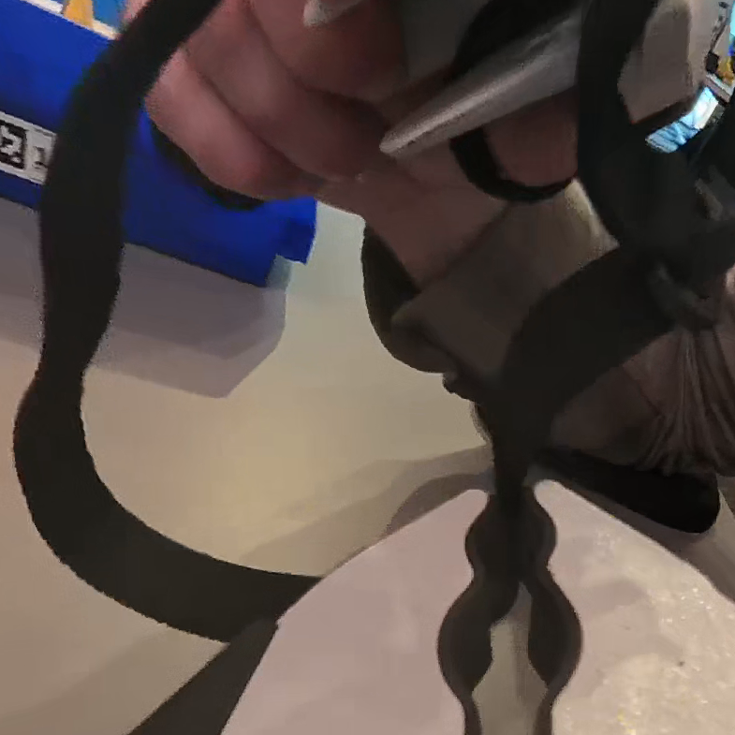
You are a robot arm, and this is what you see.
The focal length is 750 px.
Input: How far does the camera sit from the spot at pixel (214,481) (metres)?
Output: 0.350
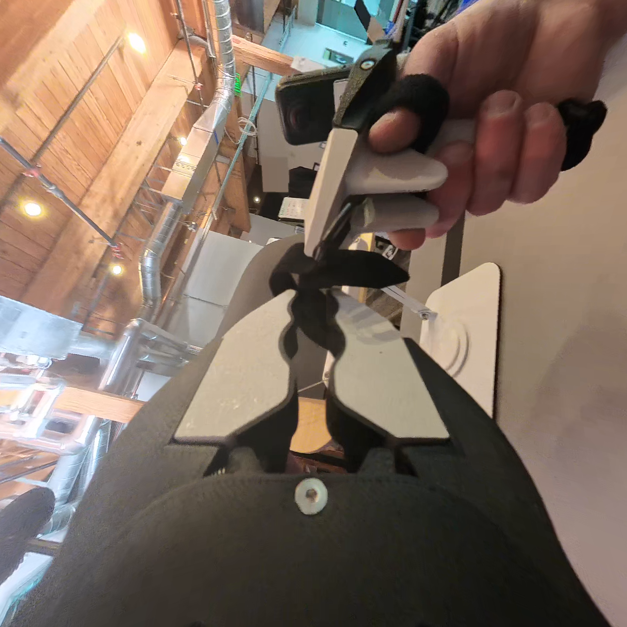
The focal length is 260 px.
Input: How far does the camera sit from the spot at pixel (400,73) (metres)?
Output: 0.145
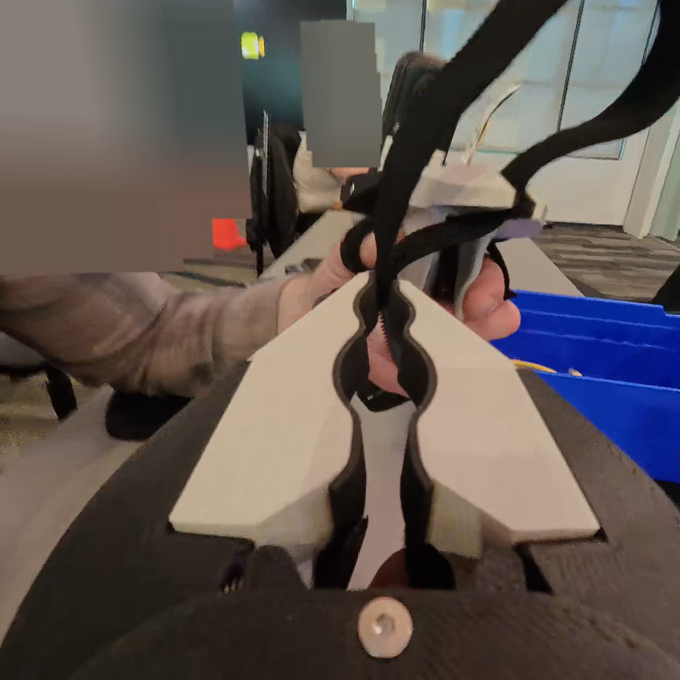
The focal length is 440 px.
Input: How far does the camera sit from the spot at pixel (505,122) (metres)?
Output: 4.479
